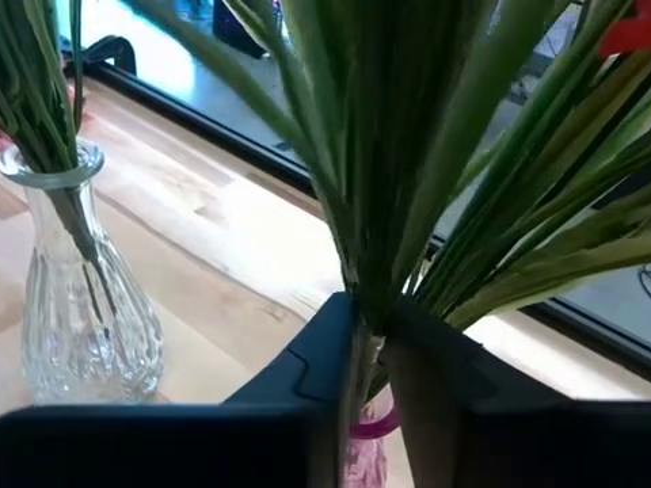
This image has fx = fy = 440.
> Find the distance between pixel (83, 331) and the camera. Use cm.
20.7cm
> Find the distance between the red flowers located at (364, 311) and the camera. Use cm.
9.9cm
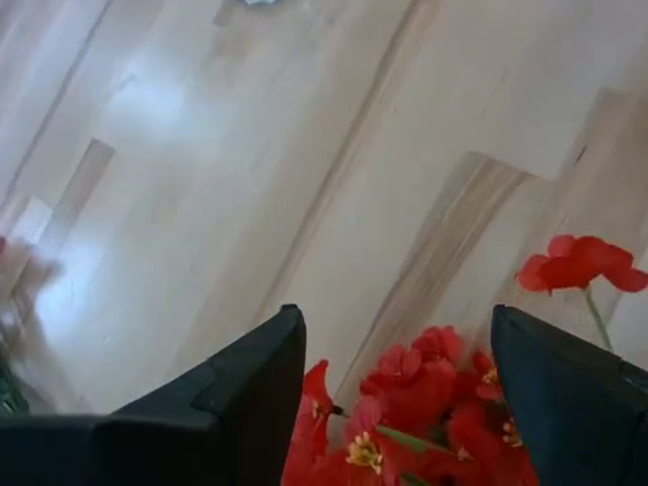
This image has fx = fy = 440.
> Find the distance between pixel (528, 308) and the camera. Use cm.
17.8cm
> Find the distance between the red sprig located at (417, 407) and the camera. Use cm.
15.8cm
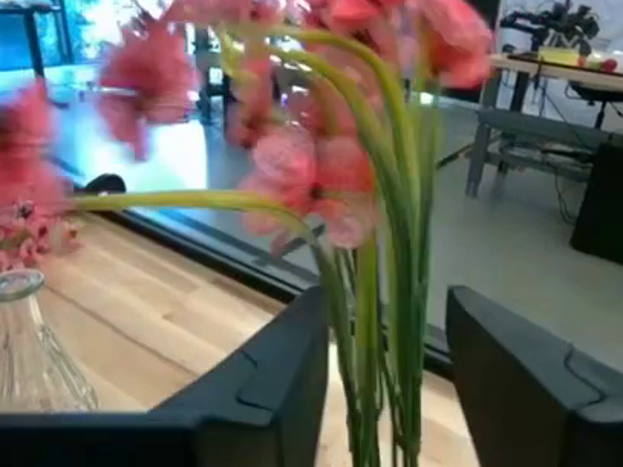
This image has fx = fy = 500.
> Find the distance between pixel (505, 98) and the camera. Use cm.
300.9cm
> Find the distance between pixel (583, 271) and the camera. Use cm.
225.4cm
